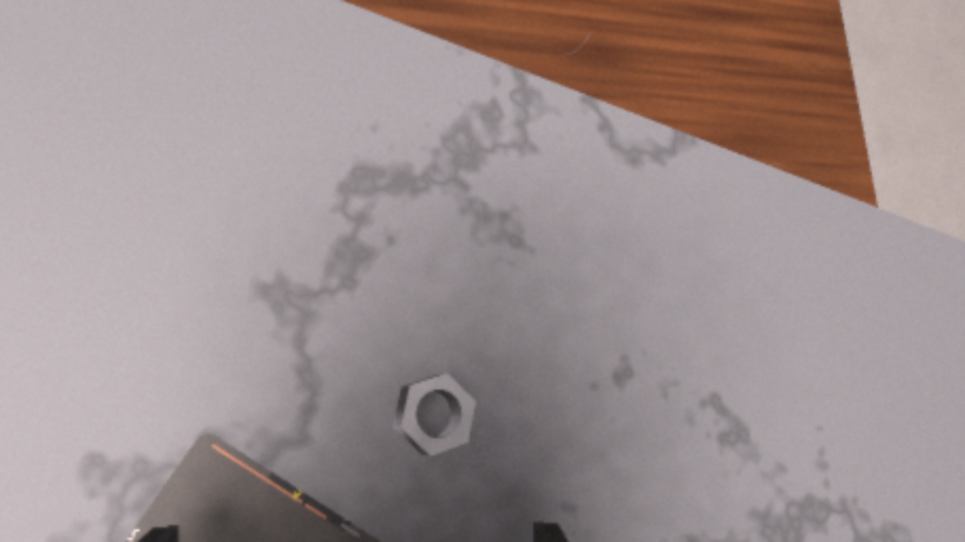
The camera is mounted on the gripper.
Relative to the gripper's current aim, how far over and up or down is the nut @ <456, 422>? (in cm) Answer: right 1.9 cm; up 1.1 cm
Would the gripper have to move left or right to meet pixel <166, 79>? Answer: left
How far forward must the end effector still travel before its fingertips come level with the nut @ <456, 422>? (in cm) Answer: roughly 3.6 cm
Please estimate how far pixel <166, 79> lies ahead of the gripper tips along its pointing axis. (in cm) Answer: roughly 4.3 cm
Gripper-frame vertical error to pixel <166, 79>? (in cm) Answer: up 9.1 cm
